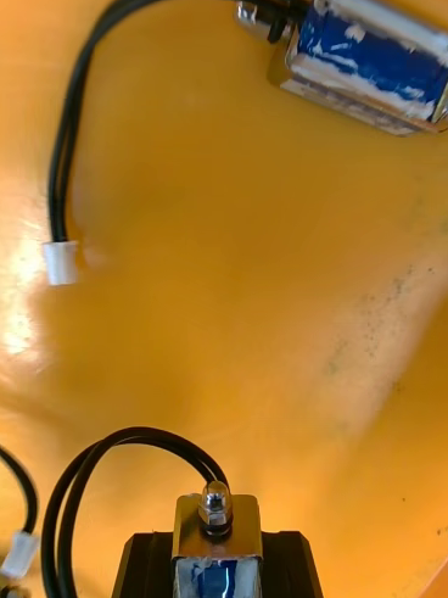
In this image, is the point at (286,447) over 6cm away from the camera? Yes
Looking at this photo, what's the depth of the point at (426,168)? About 10.2cm
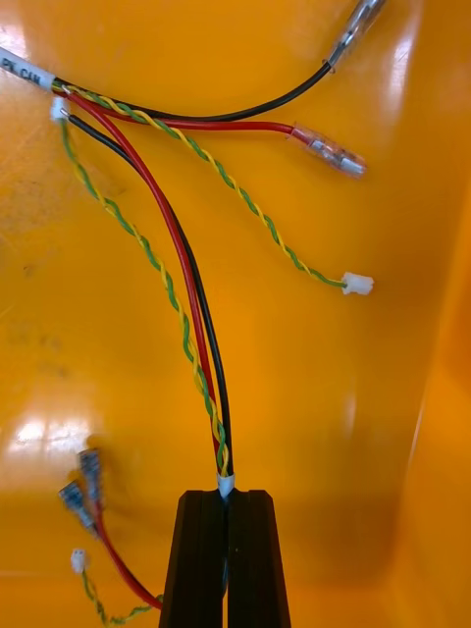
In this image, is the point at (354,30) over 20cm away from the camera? No
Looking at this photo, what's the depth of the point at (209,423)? About 13.7cm
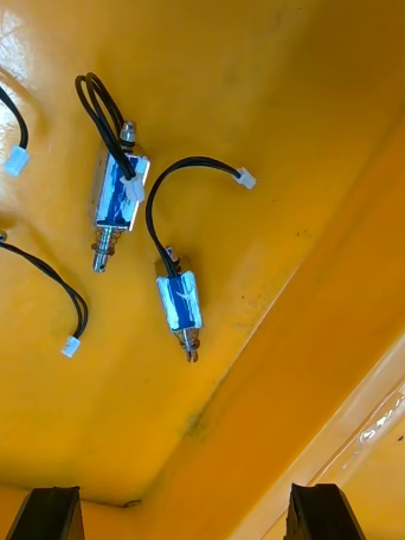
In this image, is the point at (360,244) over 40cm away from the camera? No
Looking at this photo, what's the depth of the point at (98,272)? About 19.7cm
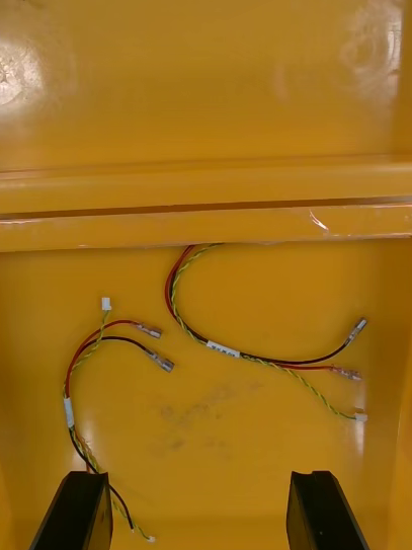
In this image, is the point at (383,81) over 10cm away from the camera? Yes
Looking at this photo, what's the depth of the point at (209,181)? About 18.1cm
